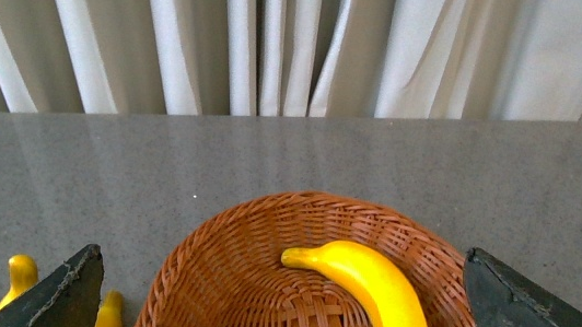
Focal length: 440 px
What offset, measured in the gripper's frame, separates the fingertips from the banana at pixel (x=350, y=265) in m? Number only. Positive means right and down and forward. 0.07, 0.17, 0.18
